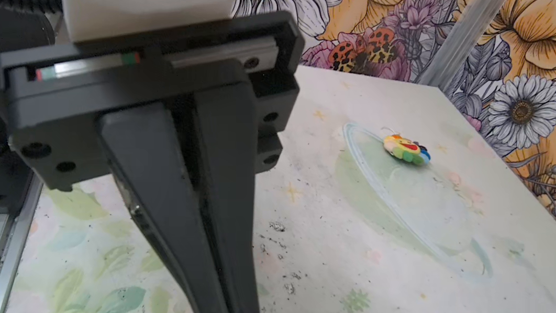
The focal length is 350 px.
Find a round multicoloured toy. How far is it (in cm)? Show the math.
Position in the image: (404, 149)
Opposite edges: (384, 140), (429, 160)
Apparent size = √((429 - 384)² + (160 - 140)²) = 49 px
True size ≈ 7.1 cm
Depth = focal length × true size / apparent size = 350 × 7.1 / 49 = 50.7 cm
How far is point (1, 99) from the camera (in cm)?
10.2
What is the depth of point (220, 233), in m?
0.104
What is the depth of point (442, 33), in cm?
74.4
